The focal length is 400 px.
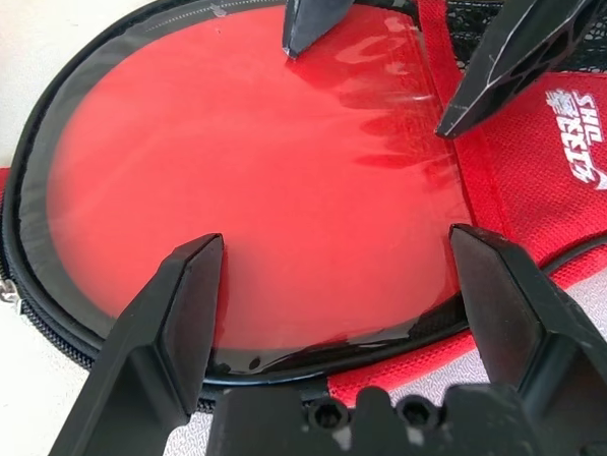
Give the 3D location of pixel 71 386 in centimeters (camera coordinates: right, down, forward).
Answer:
(-7.7, 5.2, 13.2)

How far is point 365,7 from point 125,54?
0.371 ft

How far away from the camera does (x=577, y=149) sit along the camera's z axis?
0.15 meters

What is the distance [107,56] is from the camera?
7.21 inches

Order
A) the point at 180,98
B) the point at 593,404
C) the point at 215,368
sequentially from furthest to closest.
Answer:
the point at 180,98, the point at 215,368, the point at 593,404

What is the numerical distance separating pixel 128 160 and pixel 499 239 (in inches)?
5.25

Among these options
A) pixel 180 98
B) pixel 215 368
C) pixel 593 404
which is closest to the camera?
pixel 593 404

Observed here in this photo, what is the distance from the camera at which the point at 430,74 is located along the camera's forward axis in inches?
6.69

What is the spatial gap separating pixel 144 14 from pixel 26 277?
5.25 inches

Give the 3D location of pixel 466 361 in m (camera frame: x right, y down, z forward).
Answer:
(0.051, 0.042, 0.124)

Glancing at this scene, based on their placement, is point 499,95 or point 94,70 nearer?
point 499,95

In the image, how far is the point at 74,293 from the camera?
13.2 centimetres

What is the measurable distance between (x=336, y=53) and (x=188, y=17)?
0.245ft

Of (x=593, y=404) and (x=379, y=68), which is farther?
(x=379, y=68)

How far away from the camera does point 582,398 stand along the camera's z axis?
67 millimetres

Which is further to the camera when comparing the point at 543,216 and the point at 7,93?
the point at 7,93

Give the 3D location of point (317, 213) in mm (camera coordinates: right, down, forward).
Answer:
(5, -5, 141)

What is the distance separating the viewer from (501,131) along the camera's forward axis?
0.15 meters

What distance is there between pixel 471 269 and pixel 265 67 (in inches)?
4.86

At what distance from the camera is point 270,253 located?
0.14 meters

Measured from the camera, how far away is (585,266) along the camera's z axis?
13.0 centimetres

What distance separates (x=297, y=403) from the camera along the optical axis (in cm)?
6.2

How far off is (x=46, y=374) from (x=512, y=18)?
18.5cm
